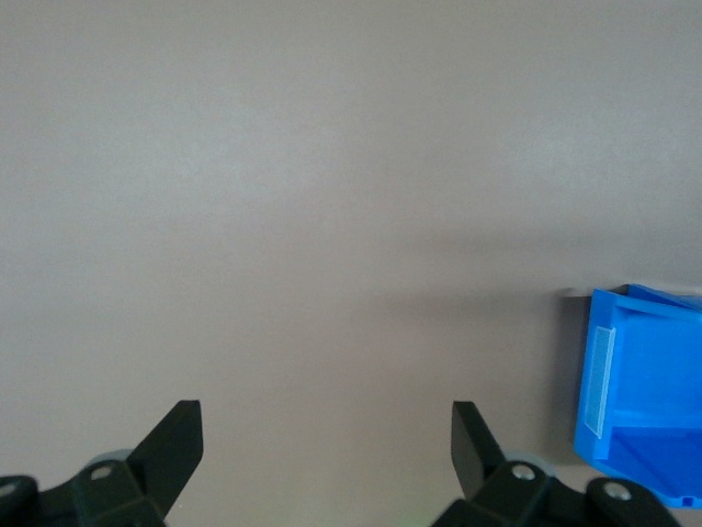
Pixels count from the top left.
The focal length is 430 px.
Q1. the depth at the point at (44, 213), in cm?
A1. It's 60.7cm away.

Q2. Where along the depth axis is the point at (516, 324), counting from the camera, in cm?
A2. Roughly 61.9cm from the viewpoint.

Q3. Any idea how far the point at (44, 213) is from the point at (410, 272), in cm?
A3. It comes to 53.4cm.

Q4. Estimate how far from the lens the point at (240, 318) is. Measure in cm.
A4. 62.7cm.

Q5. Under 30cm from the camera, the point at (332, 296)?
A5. no

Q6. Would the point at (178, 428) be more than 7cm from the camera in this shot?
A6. yes

